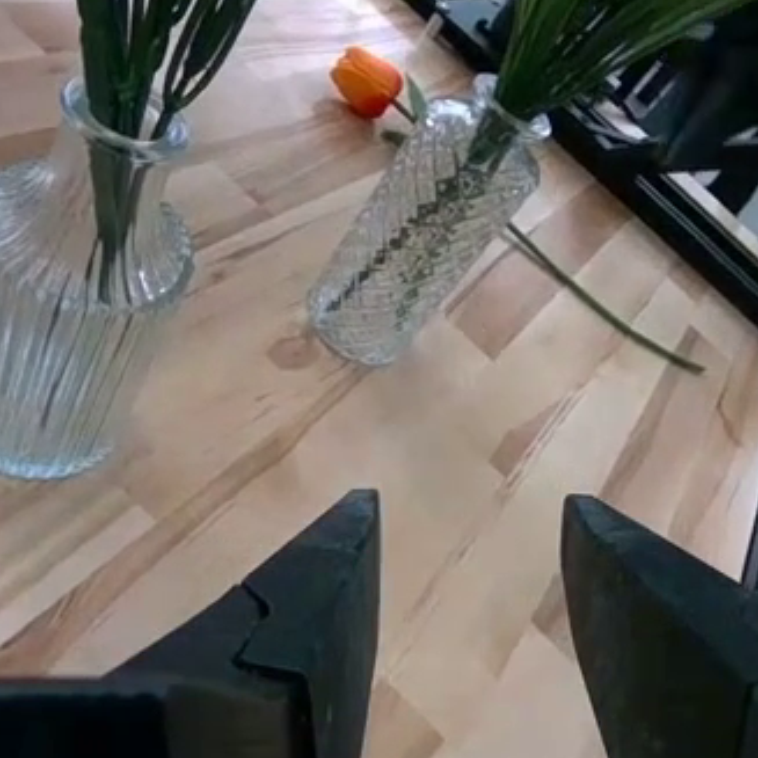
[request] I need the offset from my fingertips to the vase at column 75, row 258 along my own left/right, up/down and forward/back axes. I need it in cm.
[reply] 9.7 cm left / 2.5 cm up / 9.6 cm forward.
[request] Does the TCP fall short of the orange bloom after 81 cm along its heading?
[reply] No.
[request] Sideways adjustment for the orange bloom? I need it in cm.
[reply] 3.9 cm left.
